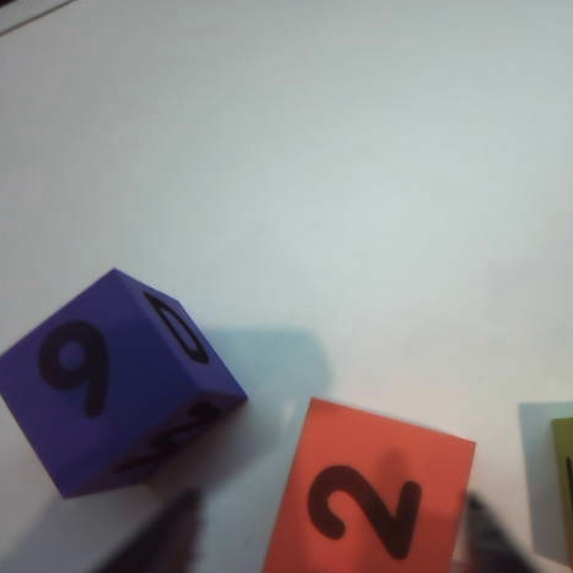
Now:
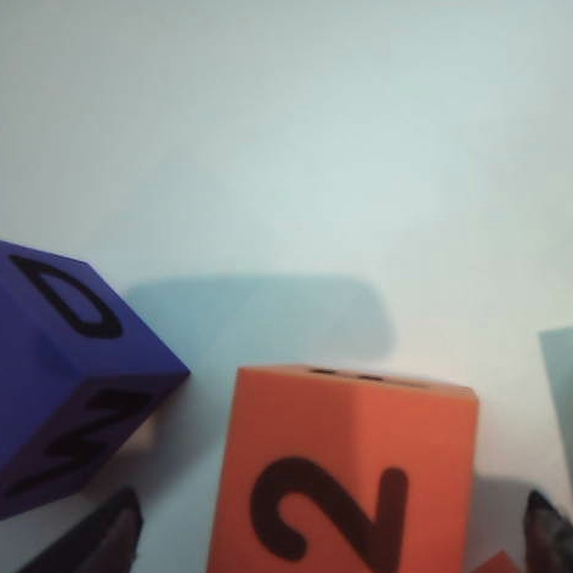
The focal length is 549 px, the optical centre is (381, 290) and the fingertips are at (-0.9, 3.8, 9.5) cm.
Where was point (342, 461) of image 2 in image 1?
[376, 473]
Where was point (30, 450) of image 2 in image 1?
[143, 440]
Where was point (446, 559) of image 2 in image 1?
[441, 551]
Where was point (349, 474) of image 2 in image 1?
[380, 482]
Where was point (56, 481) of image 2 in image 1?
[140, 469]
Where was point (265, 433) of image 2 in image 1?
[324, 446]
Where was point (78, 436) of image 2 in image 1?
[168, 435]
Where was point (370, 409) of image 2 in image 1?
[399, 440]
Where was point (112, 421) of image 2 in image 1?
[192, 427]
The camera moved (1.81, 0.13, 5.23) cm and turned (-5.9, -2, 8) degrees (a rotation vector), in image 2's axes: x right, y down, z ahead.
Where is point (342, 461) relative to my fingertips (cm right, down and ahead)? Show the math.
In image 1: (376, 473)
Lens distortion: small
With the camera's turn undone = (376, 473) rotated by (5.9, 2, -8) degrees = (416, 410)
Shift in x = 416 - 342 = 74 px
Pixels from centre = 416 - 381 = 35 px
Depth = (focal length * move right - pixels from centre * move ahead) / shift = (549 * 1.81 - 35 * 5.23) / 74 = (993.69 - 183.05) / 74 = 810.64 / 74 = 11.0 cm
Right of the camera = (x - centre x) * depth / focal length = (342 - 381) * 11.0 / 549 = -0.8 cm
Down from the camera = (y - centre y) * depth / focal length = (461 - 290) * 11.0 / 549 = 3.4 cm
From the fingertips = (right, down, depth) - fingertips = (-0.8, 3.4, 11.0) - (-0.9, 3.8, 9.5) = (0.1, -0.4, 1.5) cm
If I closed now, would that point be between the fingertips? no
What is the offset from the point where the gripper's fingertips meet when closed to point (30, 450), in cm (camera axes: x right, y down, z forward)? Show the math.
In image 1: (143, 440)
Lens distortion: small
With the camera's turn undone = (143, 440) rotated by (5.9, 2, -8) degrees = (189, 408)
Shift in x = 189 - 30 = 159 px
Pixels from centre = 189 - 381 = -192 px
Depth = (focal length * move right - pixels from centre * move ahead) / shift = (549 * 1.81 - (-192) * 5.23) / 159 = (993.69 - (-1004.16)) / 159 = 1997.85 / 159 = 12.6 cm
Right of the camera = (x - centre x) * depth / focal length = (30 - 381) * 12.6 / 549 = -8.1 cm
Down from the camera = (y - centre y) * depth / focal length = (450 - 290) * 12.6 / 549 = 3.7 cm
From the fingertips = (right, down, depth) - fingertips = (-8.1, 3.7, 12.6) - (-0.9, 3.8, 9.5) = (-7.2, -0.1, 3.1) cm
If I closed now, would that point be between the fingertips? no
